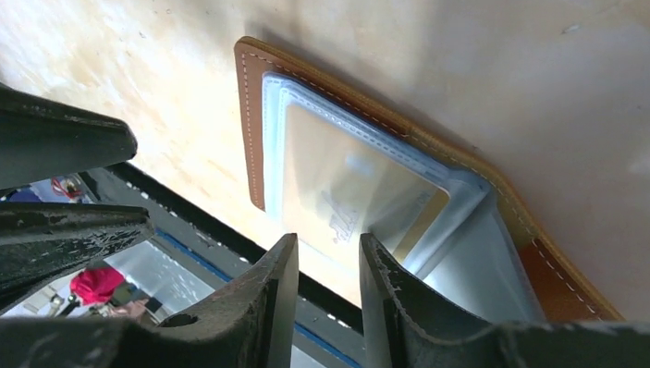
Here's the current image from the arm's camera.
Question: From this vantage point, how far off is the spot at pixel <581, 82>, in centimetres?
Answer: Approx. 7.7 centimetres.

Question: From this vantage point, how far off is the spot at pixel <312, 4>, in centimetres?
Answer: Approx. 10.3 centimetres.

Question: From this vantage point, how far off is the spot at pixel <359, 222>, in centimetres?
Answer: Approx. 14.7 centimetres.

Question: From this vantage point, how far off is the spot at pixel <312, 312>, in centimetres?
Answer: Approx. 28.4 centimetres.

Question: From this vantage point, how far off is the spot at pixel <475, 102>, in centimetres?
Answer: Approx. 9.4 centimetres.

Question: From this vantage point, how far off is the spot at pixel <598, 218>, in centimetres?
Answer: Approx. 9.6 centimetres.

